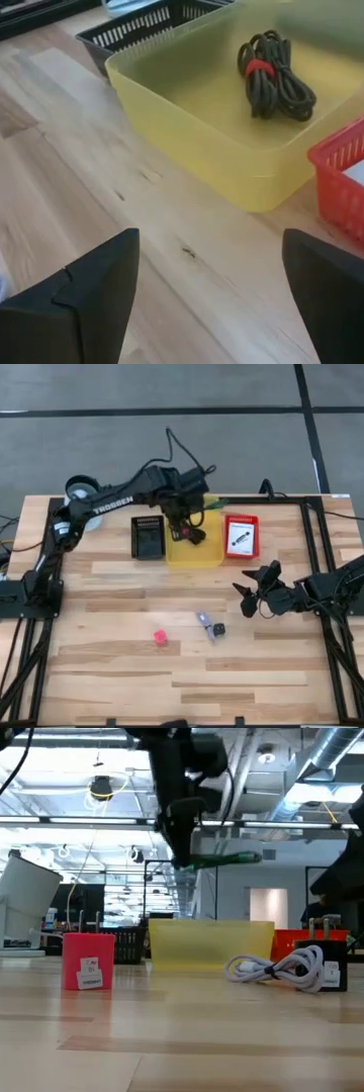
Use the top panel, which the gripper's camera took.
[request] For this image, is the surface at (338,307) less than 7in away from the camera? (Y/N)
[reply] Y.
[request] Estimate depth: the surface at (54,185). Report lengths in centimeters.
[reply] 28.2cm.
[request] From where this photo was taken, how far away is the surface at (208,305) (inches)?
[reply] 7.6in.
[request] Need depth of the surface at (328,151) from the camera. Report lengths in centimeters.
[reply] 19.7cm.
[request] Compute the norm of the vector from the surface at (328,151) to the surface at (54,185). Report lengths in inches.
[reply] 8.5in.
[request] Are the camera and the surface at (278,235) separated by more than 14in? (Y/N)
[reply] N.
